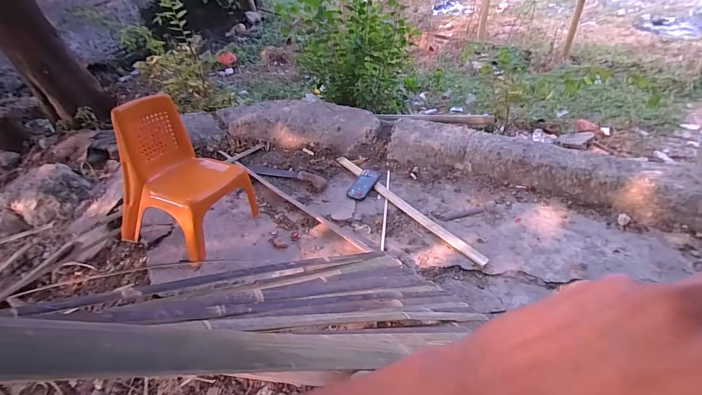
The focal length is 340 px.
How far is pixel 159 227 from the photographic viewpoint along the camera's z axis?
128.8cm

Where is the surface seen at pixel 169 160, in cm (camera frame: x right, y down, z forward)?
(-63.1, -13.0, 118.6)

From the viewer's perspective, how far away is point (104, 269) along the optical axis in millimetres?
1112

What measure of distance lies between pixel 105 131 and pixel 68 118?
139 millimetres

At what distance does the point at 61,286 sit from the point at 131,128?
57.6 centimetres

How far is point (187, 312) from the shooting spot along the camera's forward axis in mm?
566

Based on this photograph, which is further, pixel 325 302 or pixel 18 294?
pixel 18 294

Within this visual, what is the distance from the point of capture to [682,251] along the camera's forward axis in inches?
42.16

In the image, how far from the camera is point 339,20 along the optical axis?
81.81 inches

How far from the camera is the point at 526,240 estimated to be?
1.136 metres

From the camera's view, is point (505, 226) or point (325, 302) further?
point (505, 226)

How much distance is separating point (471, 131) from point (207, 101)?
154.4 cm

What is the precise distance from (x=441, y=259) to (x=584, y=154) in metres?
0.738

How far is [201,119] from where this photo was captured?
176.5 cm

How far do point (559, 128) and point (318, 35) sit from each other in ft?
5.704

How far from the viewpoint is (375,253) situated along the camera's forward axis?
1085 mm

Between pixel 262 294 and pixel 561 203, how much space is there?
1.134 m

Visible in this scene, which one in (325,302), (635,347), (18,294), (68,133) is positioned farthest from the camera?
(68,133)

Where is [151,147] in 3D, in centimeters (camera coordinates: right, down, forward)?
(-65.0, -16.3, 111.0)

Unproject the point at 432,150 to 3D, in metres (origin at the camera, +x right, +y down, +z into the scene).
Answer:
(0.356, -0.206, 1.483)

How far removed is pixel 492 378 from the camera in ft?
0.476

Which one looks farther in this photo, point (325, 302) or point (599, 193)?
point (599, 193)

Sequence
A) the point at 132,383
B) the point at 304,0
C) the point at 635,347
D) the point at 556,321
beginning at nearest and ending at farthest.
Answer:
the point at 635,347 < the point at 556,321 < the point at 132,383 < the point at 304,0
